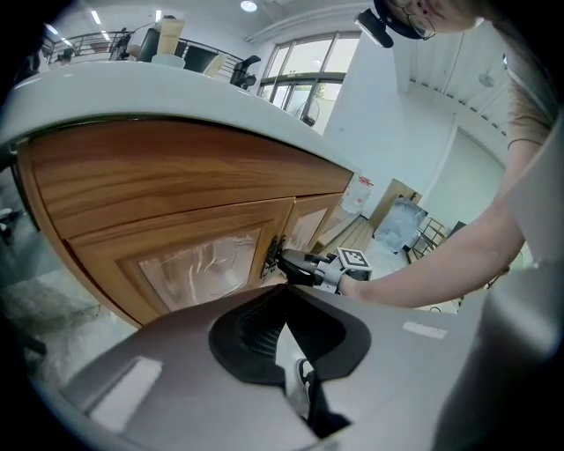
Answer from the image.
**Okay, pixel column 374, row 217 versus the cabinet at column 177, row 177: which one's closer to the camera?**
the cabinet at column 177, row 177

